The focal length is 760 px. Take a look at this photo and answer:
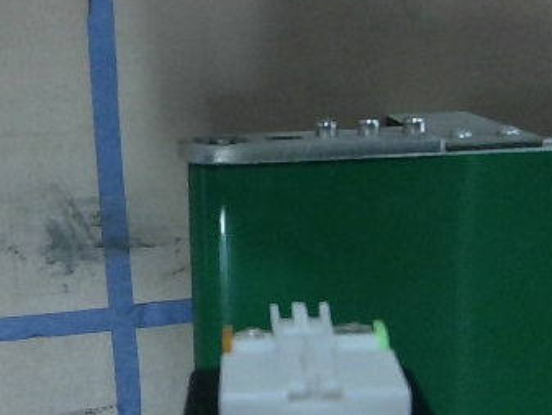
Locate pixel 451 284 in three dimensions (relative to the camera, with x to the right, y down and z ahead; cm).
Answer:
(5.6, 2.4, 24.9)

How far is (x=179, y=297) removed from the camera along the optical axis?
31.1cm

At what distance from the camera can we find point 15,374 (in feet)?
1.018

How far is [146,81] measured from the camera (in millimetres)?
289

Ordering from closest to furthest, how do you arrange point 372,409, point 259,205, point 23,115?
point 372,409 < point 259,205 < point 23,115

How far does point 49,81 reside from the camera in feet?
0.934

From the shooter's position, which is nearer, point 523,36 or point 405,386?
point 405,386

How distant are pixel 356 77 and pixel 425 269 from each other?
0.090 m

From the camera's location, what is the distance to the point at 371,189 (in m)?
0.237

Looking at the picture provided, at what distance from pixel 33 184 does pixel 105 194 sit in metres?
0.028

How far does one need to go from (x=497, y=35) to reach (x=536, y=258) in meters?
0.100

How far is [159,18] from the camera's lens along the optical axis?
28.5cm

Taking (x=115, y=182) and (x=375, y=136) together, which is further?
(x=115, y=182)

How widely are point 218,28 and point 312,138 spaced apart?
7.7 centimetres

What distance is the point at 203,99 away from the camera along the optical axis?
0.294 meters

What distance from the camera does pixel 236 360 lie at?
0.142 m

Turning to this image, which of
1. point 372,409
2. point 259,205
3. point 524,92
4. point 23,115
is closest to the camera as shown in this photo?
point 372,409

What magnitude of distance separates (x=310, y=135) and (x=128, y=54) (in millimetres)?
89

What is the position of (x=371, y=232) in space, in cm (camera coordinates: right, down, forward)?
(3.0, 0.8, 24.1)

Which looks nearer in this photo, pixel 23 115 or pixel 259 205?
pixel 259 205

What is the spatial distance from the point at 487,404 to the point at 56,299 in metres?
0.166

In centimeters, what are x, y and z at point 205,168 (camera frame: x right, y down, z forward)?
(-2.1, -1.2, 22.9)

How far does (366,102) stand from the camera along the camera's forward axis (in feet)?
0.992
